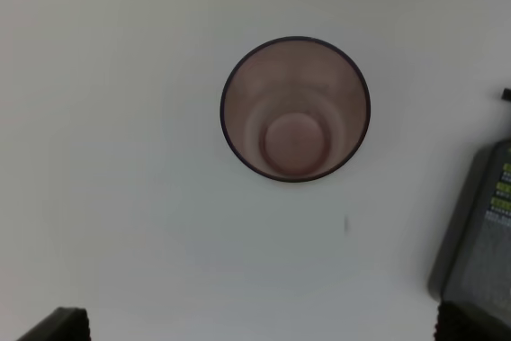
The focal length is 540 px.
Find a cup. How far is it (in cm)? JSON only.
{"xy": [296, 108], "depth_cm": 35.2}
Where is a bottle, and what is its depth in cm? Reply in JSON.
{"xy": [495, 230], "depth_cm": 30.2}
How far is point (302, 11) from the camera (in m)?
0.354
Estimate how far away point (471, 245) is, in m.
0.304
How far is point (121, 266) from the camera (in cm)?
35.6
